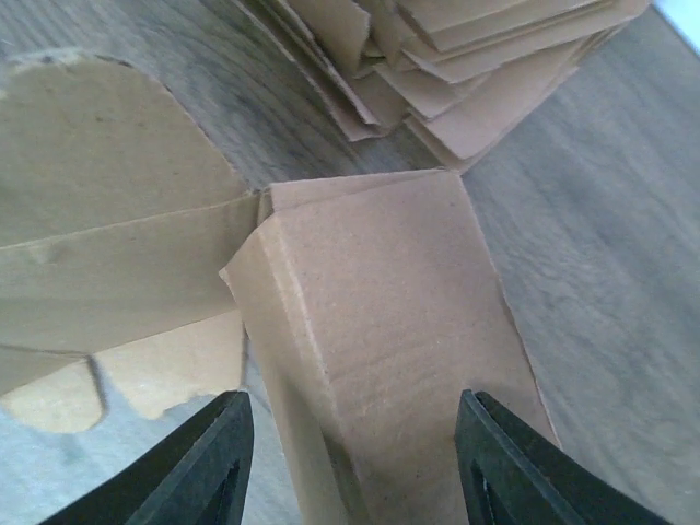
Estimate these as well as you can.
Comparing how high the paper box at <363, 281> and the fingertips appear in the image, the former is higher.
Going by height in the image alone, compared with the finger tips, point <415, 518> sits lower.
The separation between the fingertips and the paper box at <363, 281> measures 3.0 cm.
